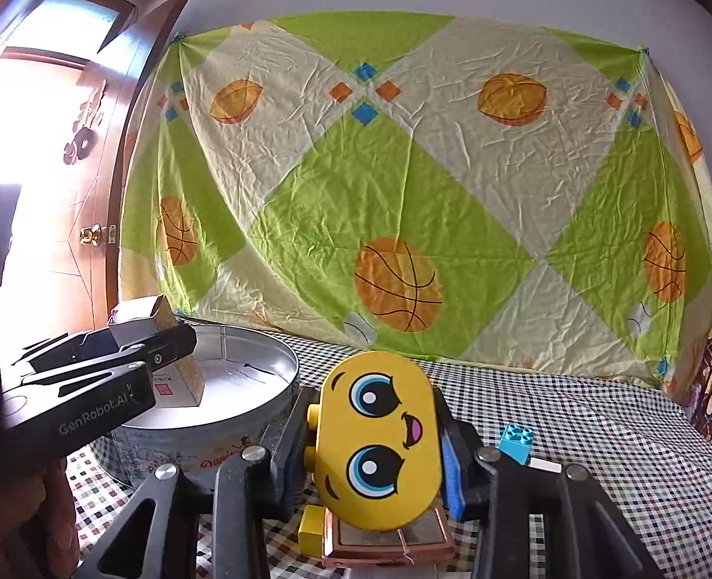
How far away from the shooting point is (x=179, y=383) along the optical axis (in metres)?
0.17

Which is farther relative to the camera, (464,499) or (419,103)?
(419,103)

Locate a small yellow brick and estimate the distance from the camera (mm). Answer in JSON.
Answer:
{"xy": [311, 528], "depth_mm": 139}

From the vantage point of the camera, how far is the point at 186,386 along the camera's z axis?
0.17 m

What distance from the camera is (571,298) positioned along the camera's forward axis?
0.44 metres

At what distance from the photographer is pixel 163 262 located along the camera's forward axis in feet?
2.09

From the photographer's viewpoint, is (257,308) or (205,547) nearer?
(205,547)

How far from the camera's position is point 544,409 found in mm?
355

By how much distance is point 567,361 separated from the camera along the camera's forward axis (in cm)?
45.0

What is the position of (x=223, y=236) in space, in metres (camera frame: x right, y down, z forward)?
(-0.287, -0.118, 0.607)

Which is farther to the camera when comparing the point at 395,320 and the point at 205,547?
the point at 395,320

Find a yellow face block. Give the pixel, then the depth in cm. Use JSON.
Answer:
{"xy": [377, 441], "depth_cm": 8.3}

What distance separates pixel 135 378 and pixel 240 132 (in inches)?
24.02

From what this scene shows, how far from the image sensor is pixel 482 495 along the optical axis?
5.8 centimetres

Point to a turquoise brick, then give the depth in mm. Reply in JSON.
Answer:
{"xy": [515, 441], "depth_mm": 226}

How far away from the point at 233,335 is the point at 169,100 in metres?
0.70

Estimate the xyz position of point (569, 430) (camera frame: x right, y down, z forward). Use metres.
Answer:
(0.280, 0.178, 0.292)

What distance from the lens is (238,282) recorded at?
0.61 m

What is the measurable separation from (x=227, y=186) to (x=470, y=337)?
1.862ft

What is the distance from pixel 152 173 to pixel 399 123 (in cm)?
62.9
